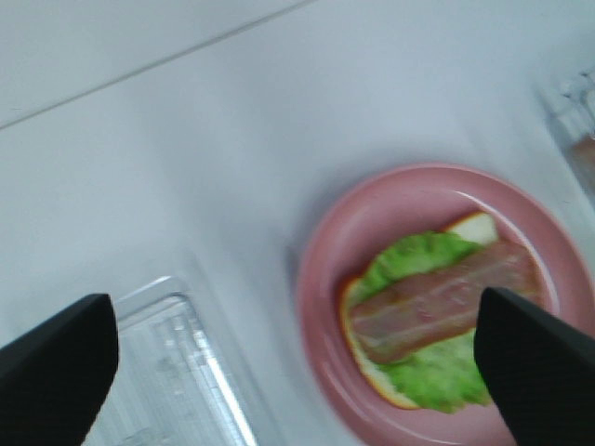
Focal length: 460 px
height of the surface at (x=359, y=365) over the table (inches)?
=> Its height is 0.8 inches.
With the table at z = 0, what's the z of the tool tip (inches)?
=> I'd estimate 8.5 inches.
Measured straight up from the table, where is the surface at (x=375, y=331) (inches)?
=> Its height is 1.3 inches.
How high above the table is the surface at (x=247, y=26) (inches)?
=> It's 0.0 inches up.
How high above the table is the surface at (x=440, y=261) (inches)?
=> It's 1.3 inches up.
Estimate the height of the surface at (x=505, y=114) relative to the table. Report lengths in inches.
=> It's 0.0 inches up.
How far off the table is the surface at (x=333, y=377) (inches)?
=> It's 0.7 inches up.
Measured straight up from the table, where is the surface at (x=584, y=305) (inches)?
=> Its height is 1.0 inches.
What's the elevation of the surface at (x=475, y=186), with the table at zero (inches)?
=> It's 0.8 inches up.
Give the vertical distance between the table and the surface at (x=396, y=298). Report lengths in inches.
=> Its height is 1.3 inches.
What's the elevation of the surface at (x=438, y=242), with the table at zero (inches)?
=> Its height is 1.3 inches.
